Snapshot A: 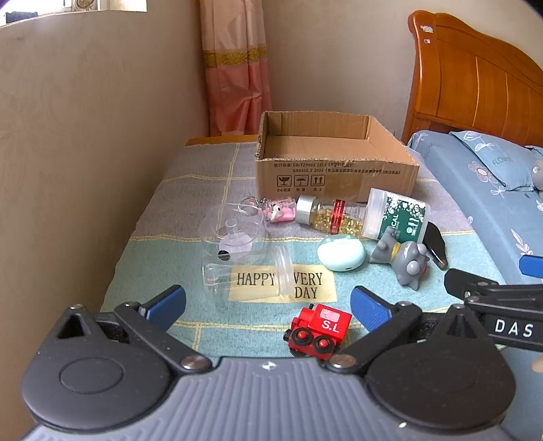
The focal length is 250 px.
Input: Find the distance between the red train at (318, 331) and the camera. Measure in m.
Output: Depth: 0.194 metres.
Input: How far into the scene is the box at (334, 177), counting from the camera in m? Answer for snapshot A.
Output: 0.344 metres or so.
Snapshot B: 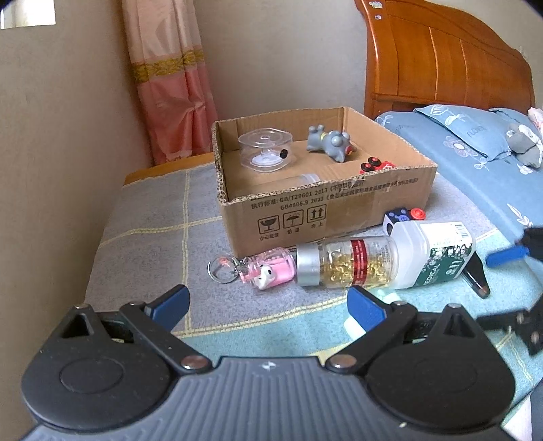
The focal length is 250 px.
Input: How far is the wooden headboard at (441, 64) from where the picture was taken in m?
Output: About 0.807 metres.
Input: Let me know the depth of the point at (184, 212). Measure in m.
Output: It's roughly 0.328 metres from the lens.
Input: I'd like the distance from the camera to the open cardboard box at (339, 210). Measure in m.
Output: 0.246 metres or so.
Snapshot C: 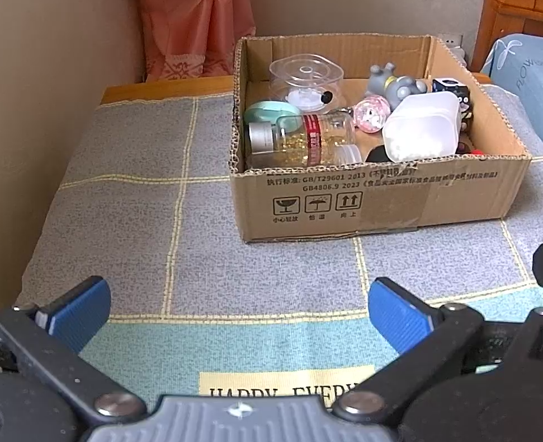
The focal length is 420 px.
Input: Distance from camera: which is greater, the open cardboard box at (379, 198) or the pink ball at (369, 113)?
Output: The pink ball lies farther out.
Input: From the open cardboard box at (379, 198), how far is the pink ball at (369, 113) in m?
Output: My estimate is 0.117 metres.
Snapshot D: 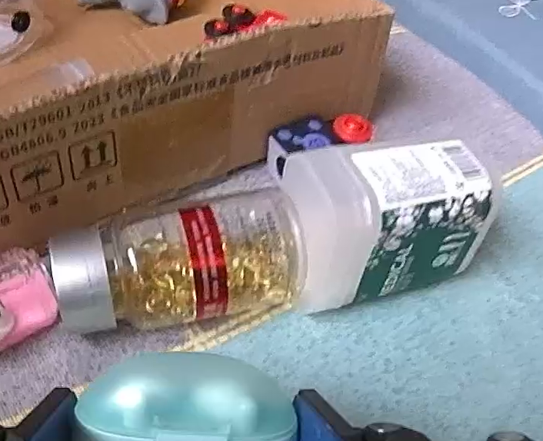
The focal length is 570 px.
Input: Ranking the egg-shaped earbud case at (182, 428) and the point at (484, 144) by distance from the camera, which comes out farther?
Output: The point at (484, 144) is further away.
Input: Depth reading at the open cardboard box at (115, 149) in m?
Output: 0.223 metres, roughly.
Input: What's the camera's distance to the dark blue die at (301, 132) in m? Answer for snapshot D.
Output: 0.272 metres or so.
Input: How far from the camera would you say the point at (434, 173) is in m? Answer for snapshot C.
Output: The camera is 0.297 metres from the point at (434, 173).
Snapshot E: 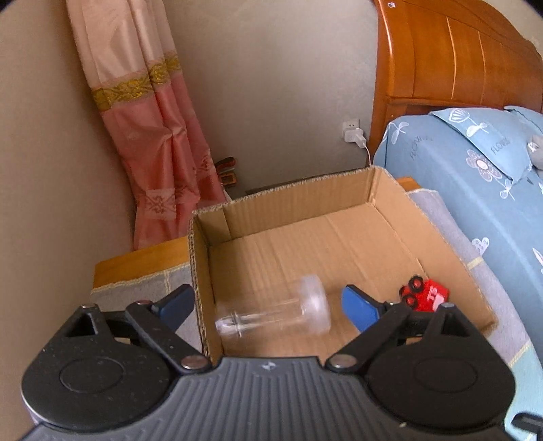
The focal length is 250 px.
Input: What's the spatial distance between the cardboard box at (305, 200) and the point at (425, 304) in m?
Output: Straight line: 0.185 metres.
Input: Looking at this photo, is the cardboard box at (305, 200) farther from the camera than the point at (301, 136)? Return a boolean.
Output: false
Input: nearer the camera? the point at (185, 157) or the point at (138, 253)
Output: The point at (138, 253) is closest.
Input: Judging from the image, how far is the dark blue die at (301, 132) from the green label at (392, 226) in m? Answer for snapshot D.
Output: Straight line: 0.088 metres.
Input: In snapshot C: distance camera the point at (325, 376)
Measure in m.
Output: The point at (325, 376) sits about 0.268 metres away.
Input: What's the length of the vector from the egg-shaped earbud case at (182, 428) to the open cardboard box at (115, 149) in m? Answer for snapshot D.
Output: They're about 0.133 metres apart.
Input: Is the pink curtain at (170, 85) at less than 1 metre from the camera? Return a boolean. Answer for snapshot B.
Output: true
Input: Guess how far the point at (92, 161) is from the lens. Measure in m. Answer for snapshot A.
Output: Around 0.318 metres.
